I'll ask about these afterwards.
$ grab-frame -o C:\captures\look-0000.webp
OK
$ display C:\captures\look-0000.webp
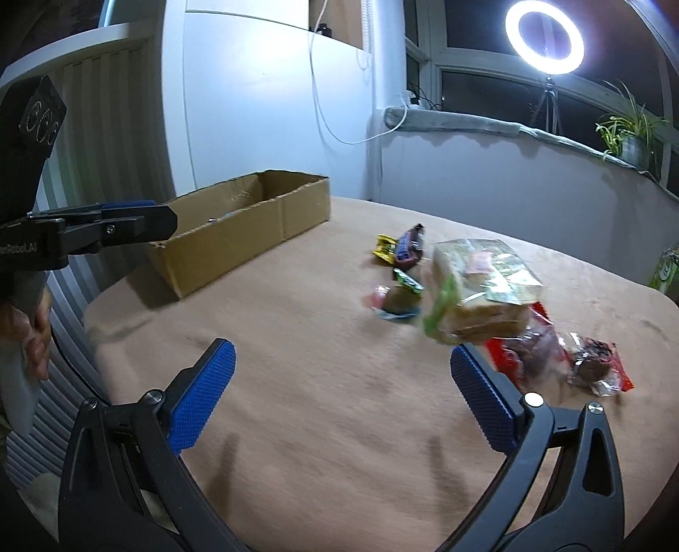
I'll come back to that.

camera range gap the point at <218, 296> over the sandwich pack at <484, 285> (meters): 0.047
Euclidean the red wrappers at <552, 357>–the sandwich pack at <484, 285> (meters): 0.081
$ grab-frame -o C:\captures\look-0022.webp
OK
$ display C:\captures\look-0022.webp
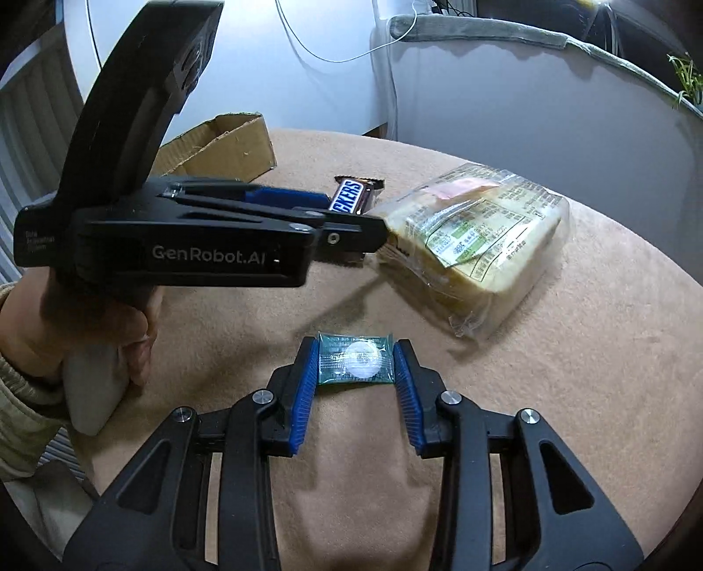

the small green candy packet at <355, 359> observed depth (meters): 0.122
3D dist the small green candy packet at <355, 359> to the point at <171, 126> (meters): 0.416
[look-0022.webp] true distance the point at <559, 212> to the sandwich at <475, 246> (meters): 0.076
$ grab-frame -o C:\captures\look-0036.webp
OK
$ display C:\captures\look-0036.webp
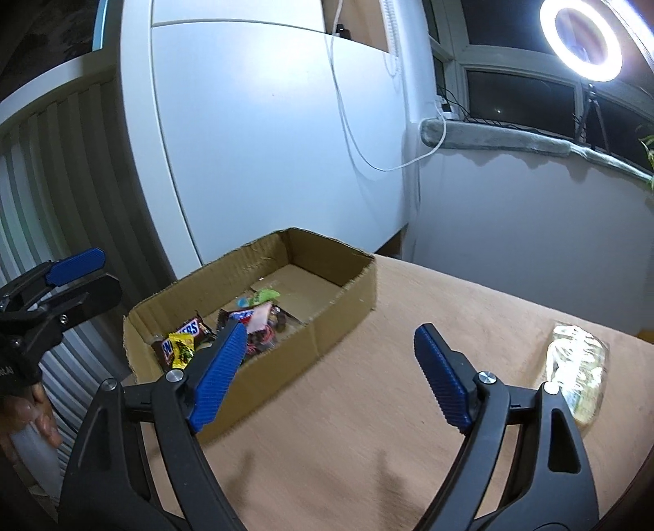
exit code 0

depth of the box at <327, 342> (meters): 0.231
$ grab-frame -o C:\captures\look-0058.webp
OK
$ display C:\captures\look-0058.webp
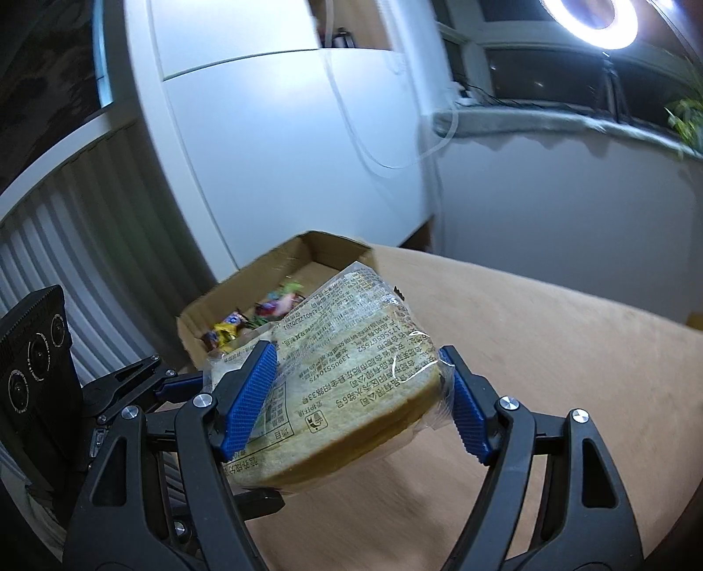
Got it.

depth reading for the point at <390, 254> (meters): 0.439
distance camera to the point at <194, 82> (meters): 0.258
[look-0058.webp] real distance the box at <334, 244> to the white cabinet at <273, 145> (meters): 0.195
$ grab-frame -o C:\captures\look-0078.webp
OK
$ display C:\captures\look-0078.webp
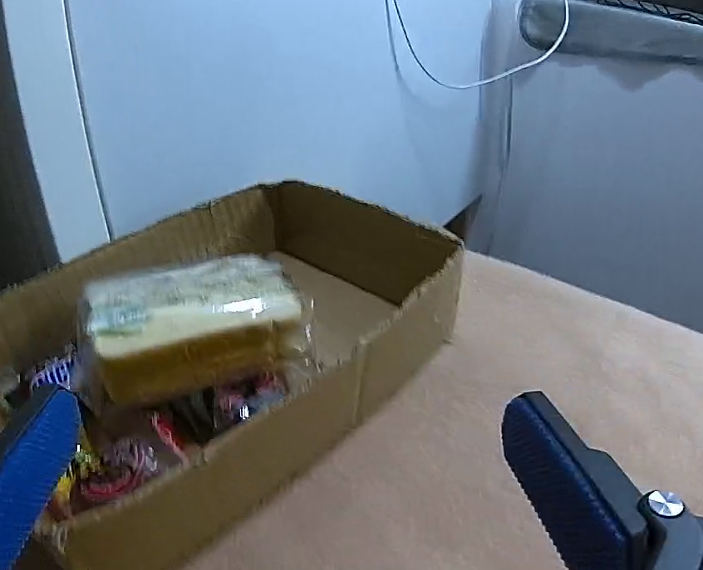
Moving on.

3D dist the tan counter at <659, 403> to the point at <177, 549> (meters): 0.262
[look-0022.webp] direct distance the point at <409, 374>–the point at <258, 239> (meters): 0.069
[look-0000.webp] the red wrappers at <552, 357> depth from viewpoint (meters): 0.121
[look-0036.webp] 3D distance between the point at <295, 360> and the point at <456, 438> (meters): 0.152
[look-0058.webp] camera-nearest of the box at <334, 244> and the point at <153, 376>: point at <153, 376>
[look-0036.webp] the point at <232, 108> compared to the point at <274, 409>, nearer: point at <274, 409>
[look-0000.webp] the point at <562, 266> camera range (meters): 0.263
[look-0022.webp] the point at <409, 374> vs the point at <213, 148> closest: point at <409, 374>
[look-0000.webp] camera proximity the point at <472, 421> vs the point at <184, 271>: point at <472, 421>
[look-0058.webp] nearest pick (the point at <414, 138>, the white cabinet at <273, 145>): white cabinet at <273, 145>
